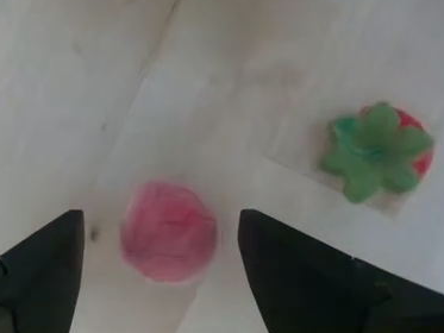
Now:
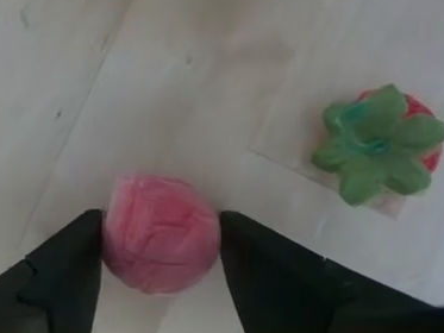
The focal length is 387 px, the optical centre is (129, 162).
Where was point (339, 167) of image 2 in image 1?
[343, 171]
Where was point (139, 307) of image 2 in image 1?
[171, 292]
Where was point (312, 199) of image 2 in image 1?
[320, 199]
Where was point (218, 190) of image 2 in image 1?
[239, 191]
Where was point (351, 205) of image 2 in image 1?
[353, 203]
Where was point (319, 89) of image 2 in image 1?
[325, 106]
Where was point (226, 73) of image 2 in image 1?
[245, 92]
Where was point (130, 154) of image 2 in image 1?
[164, 160]
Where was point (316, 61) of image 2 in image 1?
[321, 82]
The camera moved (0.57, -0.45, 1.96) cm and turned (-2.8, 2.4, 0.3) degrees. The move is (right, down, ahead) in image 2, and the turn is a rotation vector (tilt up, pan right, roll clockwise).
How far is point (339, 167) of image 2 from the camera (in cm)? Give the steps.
In image 1: (343, 171)
Lens distortion: small
Corrected for the turn = (343, 171) rotated by (2.8, -2.4, -0.3) degrees = (322, 151)
Parallax in x = 322 - 339 = -17 px
Pixels from centre = 322 - 129 = 193 px
Depth = (focal length * move right - pixels from centre * move ahead) / parallax = (387 * 0.57 - 193 * 1.96) / (-17) = (220.59 - 378.28) / (-17) = -157.69 / (-17) = 9.3 cm
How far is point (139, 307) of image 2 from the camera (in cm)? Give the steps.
In image 1: (171, 292)
Lens distortion: small
Corrected for the turn = (171, 292) rotated by (2.8, -2.4, -0.3) degrees = (155, 271)
Parallax in y = 271 - 307 = -36 px
Pixels from centre = 271 - 162 = 109 px
Depth = (focal length * move down - pixels from centre * move ahead) / parallax = (387 * (-0.45) - 109 * 1.96) / (-36) = (-174.15 - 213.64) / (-36) = -387.79 / (-36) = 10.8 cm
